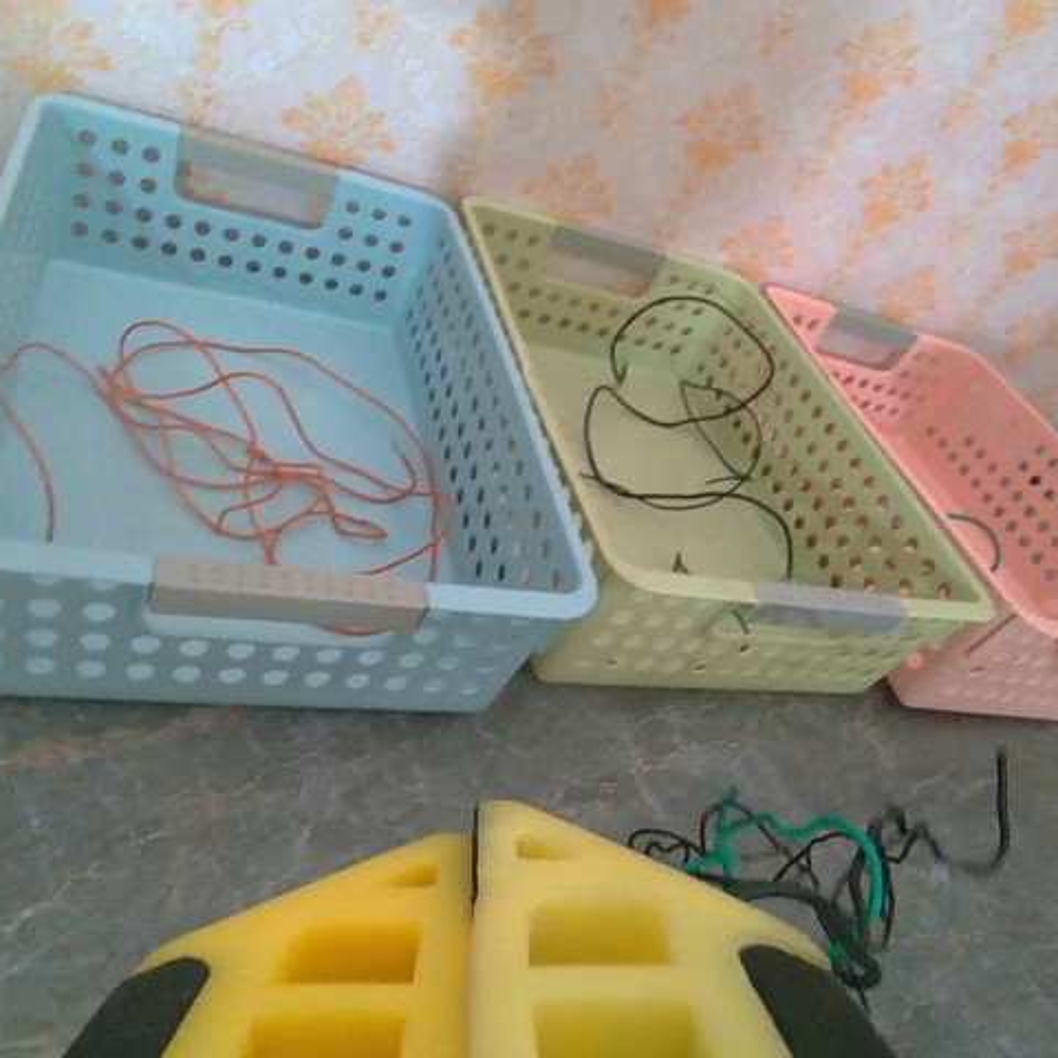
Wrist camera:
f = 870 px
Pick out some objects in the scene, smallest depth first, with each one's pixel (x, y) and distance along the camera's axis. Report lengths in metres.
1. green wire: [721, 856]; 0.337 m
2. green plastic basket: [834, 574]; 0.471 m
3. black wire: [704, 404]; 0.584 m

